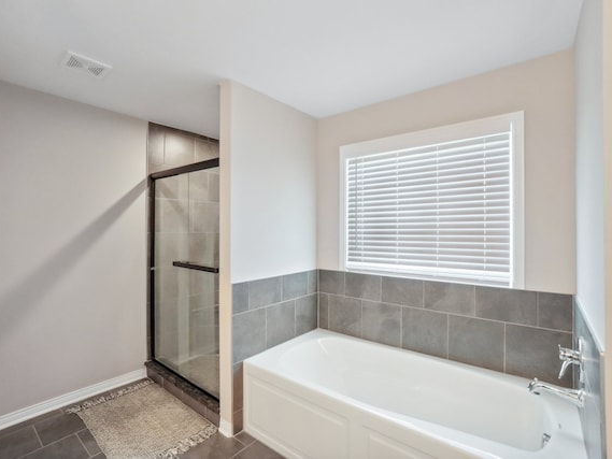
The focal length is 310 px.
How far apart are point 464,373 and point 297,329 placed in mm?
1273

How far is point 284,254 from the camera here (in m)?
2.52

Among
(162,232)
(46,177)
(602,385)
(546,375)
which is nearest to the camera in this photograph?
(602,385)

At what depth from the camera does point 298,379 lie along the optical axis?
1892 mm

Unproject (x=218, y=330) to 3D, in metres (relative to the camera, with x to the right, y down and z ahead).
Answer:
(-0.64, 0.74, 2.24)

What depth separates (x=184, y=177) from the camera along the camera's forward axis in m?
2.63

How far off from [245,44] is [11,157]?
1.88 m

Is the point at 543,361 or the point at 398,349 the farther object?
the point at 398,349

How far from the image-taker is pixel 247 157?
2208mm

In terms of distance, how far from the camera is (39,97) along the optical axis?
228 centimetres

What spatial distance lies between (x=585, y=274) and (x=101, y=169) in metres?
3.35

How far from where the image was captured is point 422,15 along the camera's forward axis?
4.92 feet

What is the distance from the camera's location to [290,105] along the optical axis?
8.45ft

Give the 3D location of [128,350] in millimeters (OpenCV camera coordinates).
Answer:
(-1626, 1112, 2784)

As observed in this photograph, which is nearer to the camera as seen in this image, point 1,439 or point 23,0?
point 23,0

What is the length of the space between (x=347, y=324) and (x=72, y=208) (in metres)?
2.47

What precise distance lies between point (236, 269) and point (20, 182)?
66.5 inches

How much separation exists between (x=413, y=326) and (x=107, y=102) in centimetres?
302

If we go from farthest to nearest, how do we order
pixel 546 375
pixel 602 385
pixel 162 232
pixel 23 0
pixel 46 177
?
pixel 162 232
pixel 46 177
pixel 546 375
pixel 23 0
pixel 602 385

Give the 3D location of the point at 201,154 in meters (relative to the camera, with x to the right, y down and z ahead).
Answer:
(-1.14, -0.82, 3.34)

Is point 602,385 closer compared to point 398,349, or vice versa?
point 602,385

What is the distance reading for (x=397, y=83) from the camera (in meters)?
2.19

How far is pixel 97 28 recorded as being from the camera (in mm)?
1562
